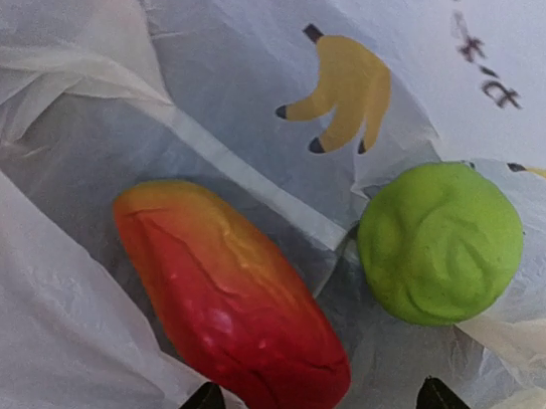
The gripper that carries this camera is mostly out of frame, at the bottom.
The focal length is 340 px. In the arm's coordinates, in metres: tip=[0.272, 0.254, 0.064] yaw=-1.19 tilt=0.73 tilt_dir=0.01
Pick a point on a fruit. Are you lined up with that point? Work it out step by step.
Fruit: at (249, 285)
Going straight down, the gripper lands at: (284, 369)
Error right in the image ≈ -0.019 m
Error up in the image ≈ 0.036 m
Image right, in the arm's axes = (cos(yaw), sin(yaw)) = (cos(-1.19), sin(-1.19)) = (0.372, -0.928)
Image up, in the arm's axes = (-sin(yaw), cos(yaw)) = (0.928, 0.372)
Move = error right × image right + error up × image up = -0.019 × (0.372, -0.928) + 0.036 × (0.928, 0.372) = (0.026, 0.031) m
New position = tip + move = (0.272, 0.254) + (0.026, 0.031) = (0.298, 0.285) m
Length of the move = √(0.026² + 0.031²) = 0.040 m
Lined up (within 0.02 m)? 0.040 ≥ 0.02, so no
